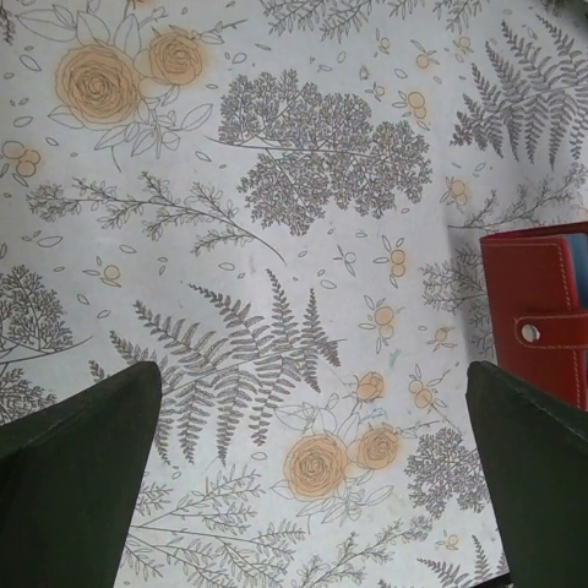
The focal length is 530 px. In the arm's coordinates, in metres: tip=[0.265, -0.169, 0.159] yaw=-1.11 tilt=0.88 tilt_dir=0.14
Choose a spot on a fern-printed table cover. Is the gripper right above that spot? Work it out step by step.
Fern-printed table cover: pixel (192, 186)
Going straight down, the gripper lands at: (221, 321)
Error right in the picture: about -0.015 m
Error up in the picture: about 0.072 m
Picture right, in the arm's axes = (cos(yaw), sin(yaw)) = (cos(-1.11), sin(-1.11)) = (0.445, -0.896)
Picture up, in the arm's axes = (-sin(yaw), cos(yaw)) = (0.896, 0.445)
Move = error right * picture right + error up * picture up = -0.015 * (0.445, -0.896) + 0.072 * (0.896, 0.445) = (0.058, 0.045) m
Target = tip + move = (0.265, -0.169) + (0.058, 0.045) = (0.323, -0.124) m
Distance to move = sqrt(0.058^2 + 0.045^2) = 0.073 m
Lined up (within 0.02 m)? 0.073 >= 0.02, so no
